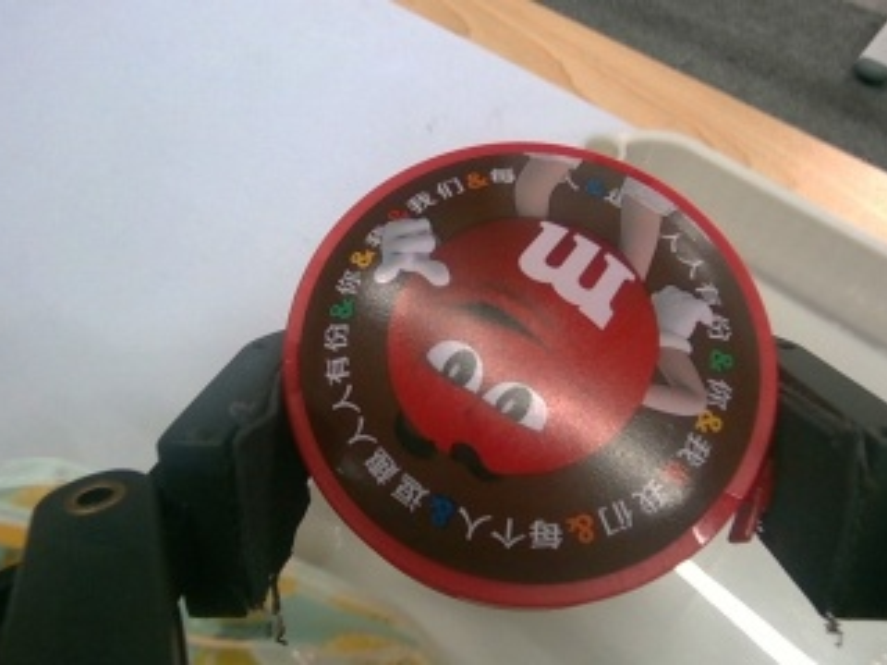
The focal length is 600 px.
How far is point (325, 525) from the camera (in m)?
0.20
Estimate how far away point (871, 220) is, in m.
0.26
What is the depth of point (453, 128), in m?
0.27
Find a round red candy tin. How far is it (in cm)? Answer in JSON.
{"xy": [533, 350], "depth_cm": 6.5}
